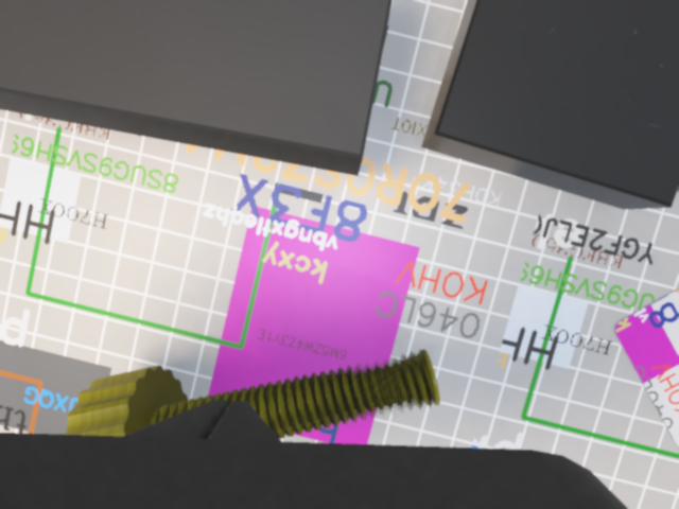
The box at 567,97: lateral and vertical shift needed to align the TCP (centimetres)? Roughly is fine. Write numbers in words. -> Eight centimetres to the right, then eight centimetres up.
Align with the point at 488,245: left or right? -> Right.
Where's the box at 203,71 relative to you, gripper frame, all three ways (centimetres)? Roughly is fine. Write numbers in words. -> Zero centimetres to the left, then eight centimetres up, then zero centimetres forward.
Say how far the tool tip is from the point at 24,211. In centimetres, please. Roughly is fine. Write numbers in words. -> Ten centimetres.
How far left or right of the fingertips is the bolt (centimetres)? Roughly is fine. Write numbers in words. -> One centimetre to the right.
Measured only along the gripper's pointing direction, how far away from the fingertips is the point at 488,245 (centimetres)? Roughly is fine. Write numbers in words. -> Four centimetres.
